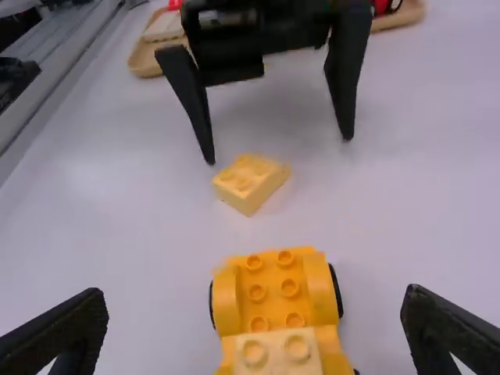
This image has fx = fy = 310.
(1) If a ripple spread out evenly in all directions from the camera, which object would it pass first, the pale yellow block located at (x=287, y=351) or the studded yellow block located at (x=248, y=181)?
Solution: the pale yellow block
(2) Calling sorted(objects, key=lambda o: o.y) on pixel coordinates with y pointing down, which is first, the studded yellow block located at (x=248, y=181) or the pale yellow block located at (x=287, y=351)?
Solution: the studded yellow block
